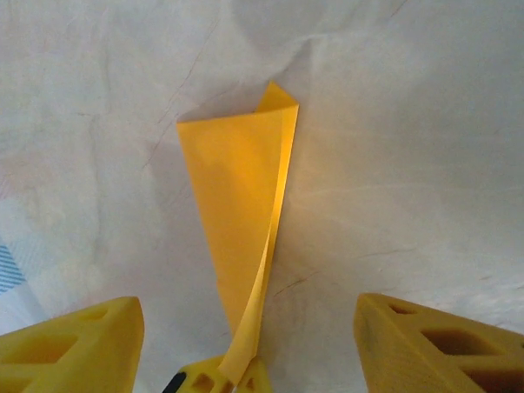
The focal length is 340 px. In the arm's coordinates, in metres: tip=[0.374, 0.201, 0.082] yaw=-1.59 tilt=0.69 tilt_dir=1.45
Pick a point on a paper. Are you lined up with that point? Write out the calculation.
Paper: pixel (237, 156)
Where the gripper would land if lowered vertically: (352, 219)
Gap right in the picture ≈ -0.058 m
Gap up in the picture ≈ 0.018 m
Picture right, in the arm's axes = (cos(yaw), sin(yaw)) = (cos(-1.59), sin(-1.59)) = (-0.019, -1.000)
Picture up, in the arm's axes = (-sin(yaw), cos(yaw)) = (1.000, -0.019)
Move = gap right × picture right + gap up × picture up = -0.058 × (-0.019, -1.000) + 0.018 × (1.000, -0.019) = (0.019, 0.058) m
Goal = tip + move = (0.374, 0.201) + (0.019, 0.058) = (0.393, 0.259) m
Distance to move = √(0.019² + 0.058²) = 0.061 m
Lined up (within 0.02 m)? 0.061 ≥ 0.02, so no
